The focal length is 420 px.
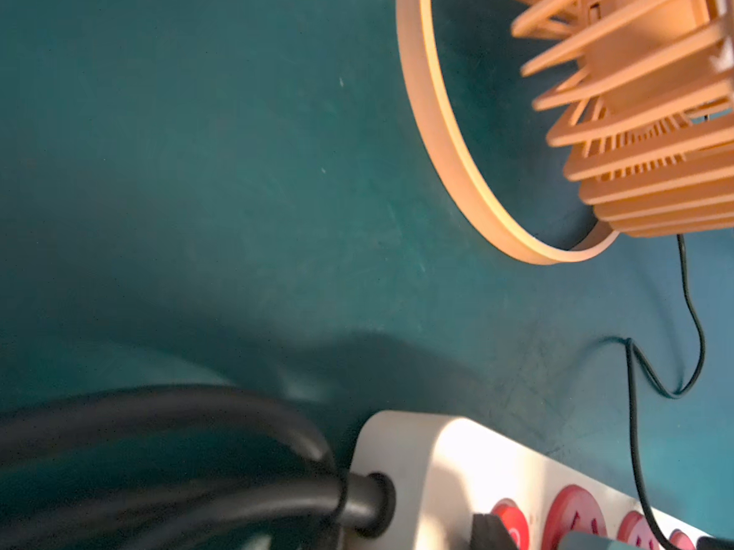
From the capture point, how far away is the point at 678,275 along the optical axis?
22.3 centimetres

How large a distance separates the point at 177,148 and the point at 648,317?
0.219 meters

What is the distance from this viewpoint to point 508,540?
0.075 m

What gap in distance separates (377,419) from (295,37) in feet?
0.293

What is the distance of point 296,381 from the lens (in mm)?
104

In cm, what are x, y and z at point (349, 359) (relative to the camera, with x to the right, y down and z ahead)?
(-0.4, 2.1, 11.1)

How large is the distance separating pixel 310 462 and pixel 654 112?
102 millimetres

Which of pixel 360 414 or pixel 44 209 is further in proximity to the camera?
pixel 360 414

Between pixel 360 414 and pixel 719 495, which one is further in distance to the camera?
pixel 719 495

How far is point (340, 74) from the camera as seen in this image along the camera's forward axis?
11.0 cm

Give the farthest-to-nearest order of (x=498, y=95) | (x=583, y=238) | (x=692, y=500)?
(x=692, y=500) → (x=583, y=238) → (x=498, y=95)

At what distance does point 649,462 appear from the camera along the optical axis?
20.1 centimetres

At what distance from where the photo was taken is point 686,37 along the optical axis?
76 millimetres

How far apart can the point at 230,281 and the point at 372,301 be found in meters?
0.037

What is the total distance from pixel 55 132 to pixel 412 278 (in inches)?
3.29

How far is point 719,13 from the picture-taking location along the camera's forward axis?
0.072 metres

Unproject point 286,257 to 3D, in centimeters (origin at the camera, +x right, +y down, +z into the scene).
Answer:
(-1.9, -0.4, 10.2)

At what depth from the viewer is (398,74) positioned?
0.395ft

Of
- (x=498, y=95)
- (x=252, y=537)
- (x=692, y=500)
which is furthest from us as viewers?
(x=692, y=500)

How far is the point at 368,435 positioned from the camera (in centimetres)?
10.2

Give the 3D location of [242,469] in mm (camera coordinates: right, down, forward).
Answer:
(-26, 39, 93)

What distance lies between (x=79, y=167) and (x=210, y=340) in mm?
38
